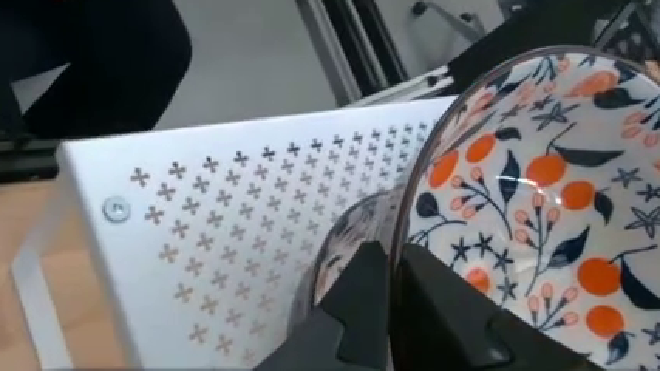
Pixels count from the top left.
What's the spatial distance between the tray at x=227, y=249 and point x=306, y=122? 90 millimeters
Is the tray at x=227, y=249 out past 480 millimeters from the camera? No
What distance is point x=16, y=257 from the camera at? 302 millimeters
